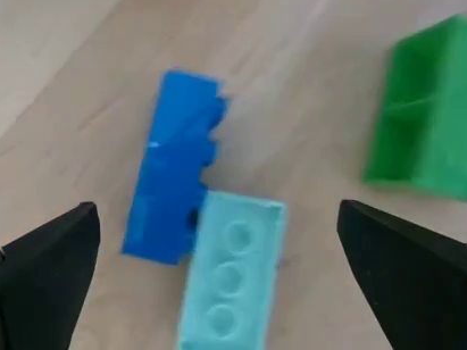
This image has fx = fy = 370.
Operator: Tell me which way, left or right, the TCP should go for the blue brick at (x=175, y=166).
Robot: left
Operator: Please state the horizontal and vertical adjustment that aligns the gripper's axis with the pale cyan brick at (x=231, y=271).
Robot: right by 0.9 centimetres, down by 3.8 centimetres
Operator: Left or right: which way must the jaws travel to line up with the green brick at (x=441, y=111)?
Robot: right
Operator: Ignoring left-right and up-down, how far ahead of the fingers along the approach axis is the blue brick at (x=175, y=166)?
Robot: approx. 1.9 centimetres
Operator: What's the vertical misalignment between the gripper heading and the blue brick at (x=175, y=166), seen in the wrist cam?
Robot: up by 0.7 centimetres
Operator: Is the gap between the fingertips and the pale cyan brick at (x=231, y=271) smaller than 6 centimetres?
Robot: yep
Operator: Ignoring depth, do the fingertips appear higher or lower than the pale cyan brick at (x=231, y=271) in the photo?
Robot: higher
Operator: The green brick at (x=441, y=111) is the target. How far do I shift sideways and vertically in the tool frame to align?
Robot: right by 8.0 centimetres, up by 2.4 centimetres
